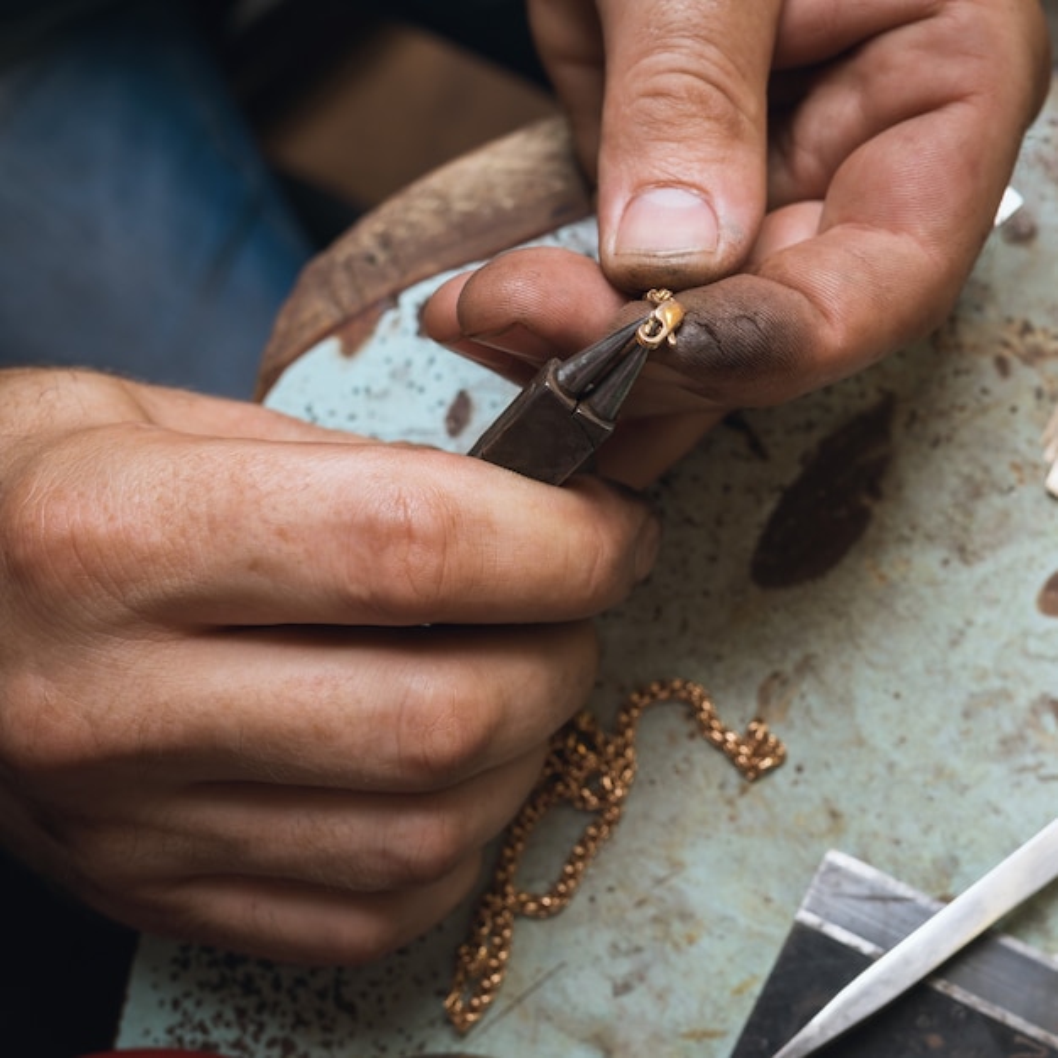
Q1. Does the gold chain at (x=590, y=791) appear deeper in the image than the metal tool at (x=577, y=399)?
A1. Yes.

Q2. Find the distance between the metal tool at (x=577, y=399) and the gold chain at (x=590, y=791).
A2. 92 millimeters.

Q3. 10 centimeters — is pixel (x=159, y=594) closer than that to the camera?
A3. No.

